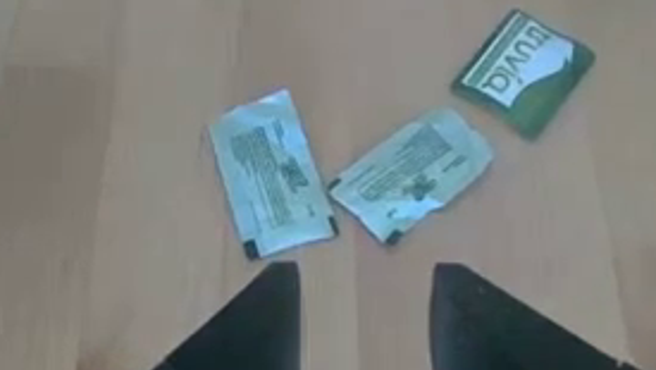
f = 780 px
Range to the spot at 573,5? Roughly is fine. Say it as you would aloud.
Three hundred thirty-nine millimetres
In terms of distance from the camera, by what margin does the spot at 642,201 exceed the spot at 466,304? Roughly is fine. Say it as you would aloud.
Two hundred four millimetres
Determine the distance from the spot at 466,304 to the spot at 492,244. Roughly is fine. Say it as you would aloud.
One hundred ninety-seven millimetres
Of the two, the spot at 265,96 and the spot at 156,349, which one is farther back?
The spot at 265,96
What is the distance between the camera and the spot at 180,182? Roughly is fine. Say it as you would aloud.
Two hundred eighty-eight millimetres
